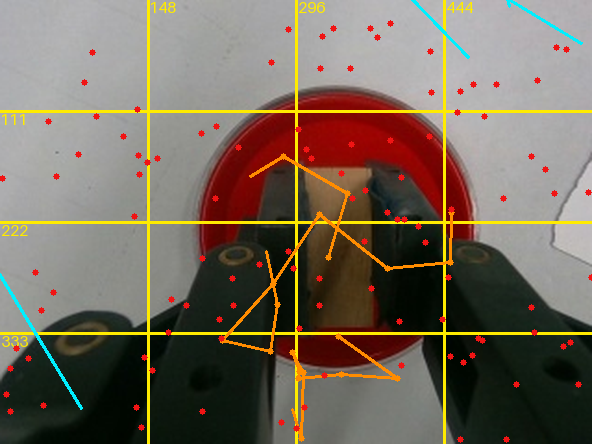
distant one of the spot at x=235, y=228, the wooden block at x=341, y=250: the spot at x=235, y=228
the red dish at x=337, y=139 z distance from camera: 0.110 metres
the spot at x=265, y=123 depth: 0.108 metres
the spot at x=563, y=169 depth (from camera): 0.118 metres
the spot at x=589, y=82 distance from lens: 0.117 metres
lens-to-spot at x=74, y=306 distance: 0.129 metres
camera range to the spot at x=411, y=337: 0.110 metres
